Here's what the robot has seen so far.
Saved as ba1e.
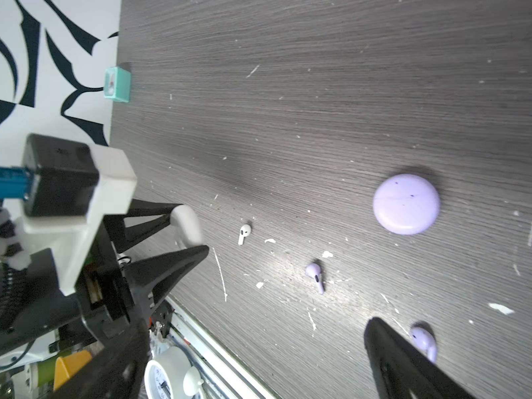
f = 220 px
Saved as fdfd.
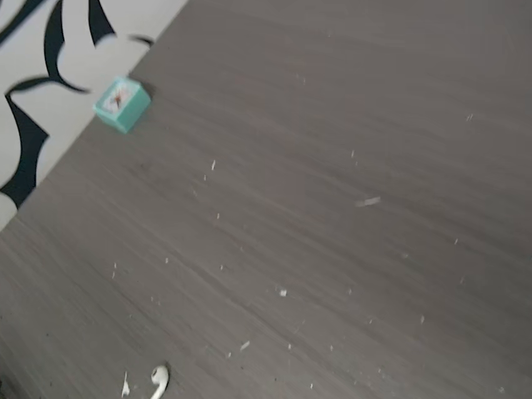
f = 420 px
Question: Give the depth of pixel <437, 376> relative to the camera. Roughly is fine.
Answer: approx. 33 centimeters

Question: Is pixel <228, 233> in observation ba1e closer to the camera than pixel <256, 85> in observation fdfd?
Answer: yes

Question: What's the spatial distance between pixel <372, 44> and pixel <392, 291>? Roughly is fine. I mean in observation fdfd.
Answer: approx. 28 centimeters

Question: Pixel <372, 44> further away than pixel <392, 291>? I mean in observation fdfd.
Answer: yes

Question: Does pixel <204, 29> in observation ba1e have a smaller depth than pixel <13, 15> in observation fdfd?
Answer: yes

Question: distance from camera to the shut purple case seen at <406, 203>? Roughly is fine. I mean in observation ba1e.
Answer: approx. 19 centimeters

